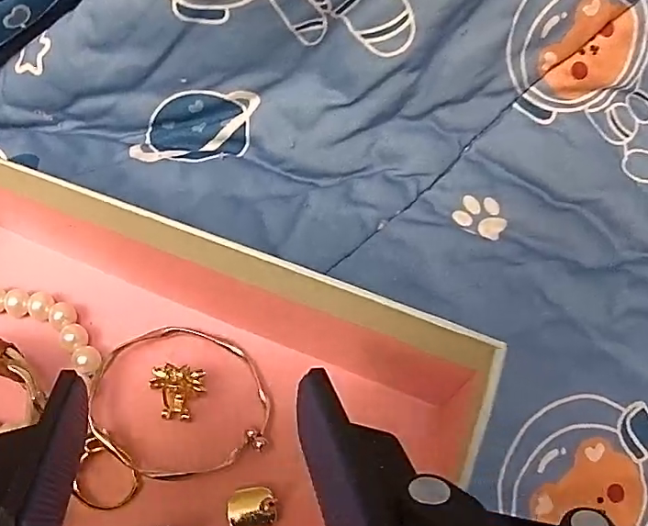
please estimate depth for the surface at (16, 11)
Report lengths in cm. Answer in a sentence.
Looking through the camera, the surface at (16, 11) is about 18.8 centimetres away.

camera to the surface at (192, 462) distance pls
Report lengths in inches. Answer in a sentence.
The depth of the surface at (192, 462) is 6.2 inches.

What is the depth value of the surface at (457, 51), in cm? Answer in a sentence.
The estimated depth of the surface at (457, 51) from the camera is 19.9 centimetres.

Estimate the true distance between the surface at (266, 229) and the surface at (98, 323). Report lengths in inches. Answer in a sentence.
The surface at (266, 229) and the surface at (98, 323) sit about 2.7 inches from each other.

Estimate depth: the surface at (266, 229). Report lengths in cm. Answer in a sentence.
From the viewpoint of this photo, the surface at (266, 229) is 20.6 centimetres away.

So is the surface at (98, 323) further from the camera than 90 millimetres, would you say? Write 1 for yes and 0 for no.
1

